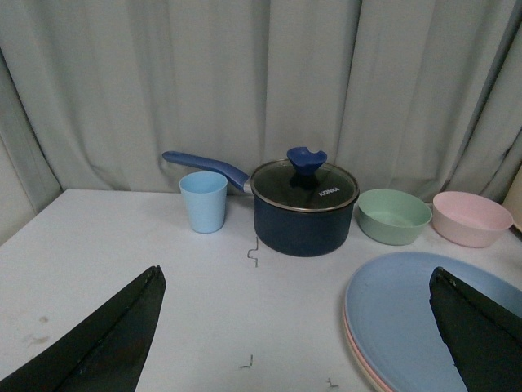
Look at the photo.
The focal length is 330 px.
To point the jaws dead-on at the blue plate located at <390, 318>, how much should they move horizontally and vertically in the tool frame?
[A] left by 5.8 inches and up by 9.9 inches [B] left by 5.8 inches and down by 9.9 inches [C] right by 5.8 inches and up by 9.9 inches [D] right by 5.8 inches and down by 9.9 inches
D
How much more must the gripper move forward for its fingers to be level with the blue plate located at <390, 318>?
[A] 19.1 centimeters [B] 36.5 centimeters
A
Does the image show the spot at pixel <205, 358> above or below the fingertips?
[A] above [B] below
B
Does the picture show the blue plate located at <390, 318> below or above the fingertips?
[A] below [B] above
A
